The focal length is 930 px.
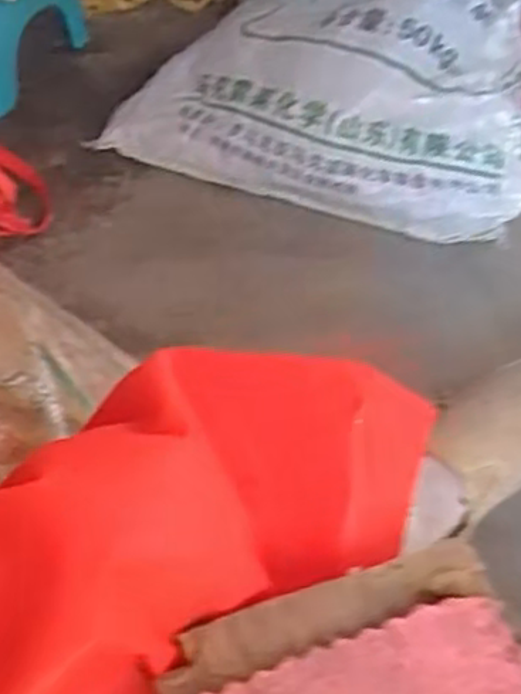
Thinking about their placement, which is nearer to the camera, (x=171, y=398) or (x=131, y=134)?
(x=171, y=398)

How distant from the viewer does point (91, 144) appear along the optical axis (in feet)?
3.646

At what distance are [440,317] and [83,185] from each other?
1.427 feet

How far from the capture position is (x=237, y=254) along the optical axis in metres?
1.051

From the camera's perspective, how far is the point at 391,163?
3.489 ft

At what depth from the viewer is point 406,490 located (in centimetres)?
46.5

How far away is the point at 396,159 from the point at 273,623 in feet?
2.466

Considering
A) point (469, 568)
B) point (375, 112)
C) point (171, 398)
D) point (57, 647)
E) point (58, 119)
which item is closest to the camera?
point (57, 647)

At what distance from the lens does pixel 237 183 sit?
1.091 meters

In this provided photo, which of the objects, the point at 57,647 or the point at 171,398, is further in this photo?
the point at 171,398

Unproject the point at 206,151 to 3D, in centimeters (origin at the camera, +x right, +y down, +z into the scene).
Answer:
(-6.3, -22.8, 108.1)

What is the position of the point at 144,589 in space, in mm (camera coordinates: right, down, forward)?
(-46, 95, 364)

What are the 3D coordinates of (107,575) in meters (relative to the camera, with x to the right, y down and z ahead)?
(-0.059, 0.088, 0.357)

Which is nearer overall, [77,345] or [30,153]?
[77,345]

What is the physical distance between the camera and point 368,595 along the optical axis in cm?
42.0

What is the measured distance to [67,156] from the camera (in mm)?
1101

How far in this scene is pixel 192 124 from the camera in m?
1.080

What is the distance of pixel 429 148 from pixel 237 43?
27.2cm

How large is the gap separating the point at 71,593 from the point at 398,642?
0.140 metres

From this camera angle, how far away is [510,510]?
2.720 ft

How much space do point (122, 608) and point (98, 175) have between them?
80.7 centimetres

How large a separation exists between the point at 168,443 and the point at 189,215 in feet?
2.202

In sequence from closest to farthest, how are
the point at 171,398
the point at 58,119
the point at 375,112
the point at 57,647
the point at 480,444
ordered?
the point at 57,647 < the point at 171,398 < the point at 480,444 < the point at 375,112 < the point at 58,119
